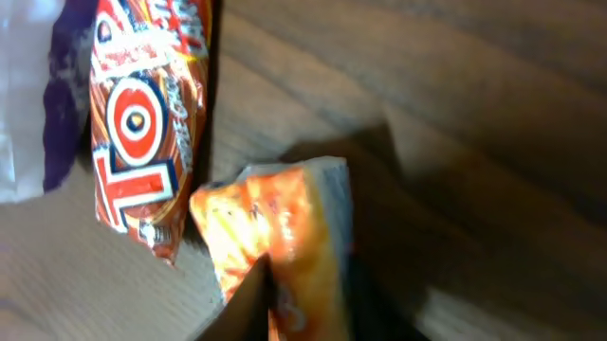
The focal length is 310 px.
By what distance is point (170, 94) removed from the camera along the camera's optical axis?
106mm

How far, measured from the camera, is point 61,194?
0.544 ft

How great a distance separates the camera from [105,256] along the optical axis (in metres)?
0.158

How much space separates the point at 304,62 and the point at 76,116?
10.5 cm

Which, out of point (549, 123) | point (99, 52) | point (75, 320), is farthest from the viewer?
point (75, 320)

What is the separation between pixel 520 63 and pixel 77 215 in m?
0.201

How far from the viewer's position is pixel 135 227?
0.368 ft

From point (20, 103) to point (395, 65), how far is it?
0.131 metres

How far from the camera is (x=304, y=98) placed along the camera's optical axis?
101 mm

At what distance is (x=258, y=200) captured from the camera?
3.01 inches

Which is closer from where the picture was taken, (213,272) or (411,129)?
(411,129)

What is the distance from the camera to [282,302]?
7.5cm

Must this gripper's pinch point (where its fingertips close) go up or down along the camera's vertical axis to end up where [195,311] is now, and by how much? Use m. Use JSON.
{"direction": "down", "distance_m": 0.029}

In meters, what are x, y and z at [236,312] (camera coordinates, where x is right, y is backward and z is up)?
(-0.013, -0.061, -0.028)

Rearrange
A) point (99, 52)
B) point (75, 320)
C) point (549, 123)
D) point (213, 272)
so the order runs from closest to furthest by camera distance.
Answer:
point (549, 123)
point (99, 52)
point (213, 272)
point (75, 320)

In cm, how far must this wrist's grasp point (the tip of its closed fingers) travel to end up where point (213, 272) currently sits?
5.0

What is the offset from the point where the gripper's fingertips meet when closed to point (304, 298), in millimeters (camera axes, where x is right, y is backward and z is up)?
(1, 22, 4)

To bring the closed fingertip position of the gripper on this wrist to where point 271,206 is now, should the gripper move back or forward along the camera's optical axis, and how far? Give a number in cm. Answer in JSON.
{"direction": "back", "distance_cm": 2.0}

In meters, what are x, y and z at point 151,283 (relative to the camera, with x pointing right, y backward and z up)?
(-0.071, -0.146, -0.055)

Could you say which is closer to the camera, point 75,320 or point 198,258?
point 198,258

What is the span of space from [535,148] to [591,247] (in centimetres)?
2.8

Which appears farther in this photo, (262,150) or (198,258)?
(198,258)

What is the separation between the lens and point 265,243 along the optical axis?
7.7cm

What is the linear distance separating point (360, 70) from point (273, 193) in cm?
4.7

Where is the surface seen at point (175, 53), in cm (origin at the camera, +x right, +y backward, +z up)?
(-4.1, -10.2, 3.8)

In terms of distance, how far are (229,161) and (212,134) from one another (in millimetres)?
13

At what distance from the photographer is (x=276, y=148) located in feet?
0.353
